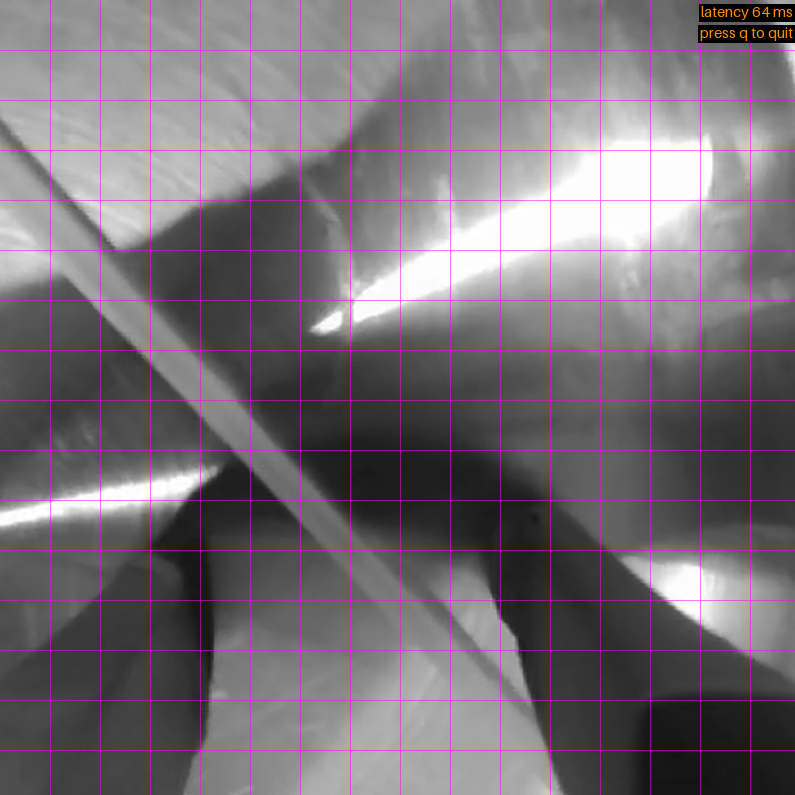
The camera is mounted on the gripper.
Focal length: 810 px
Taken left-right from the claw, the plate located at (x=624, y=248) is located 1.4 inches right.
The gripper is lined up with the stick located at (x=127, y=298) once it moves 1.3 inches left and 1.7 inches up.
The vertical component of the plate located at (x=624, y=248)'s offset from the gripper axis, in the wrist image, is 1.9 inches up.
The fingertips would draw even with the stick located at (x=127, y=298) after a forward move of 0.2 inches.
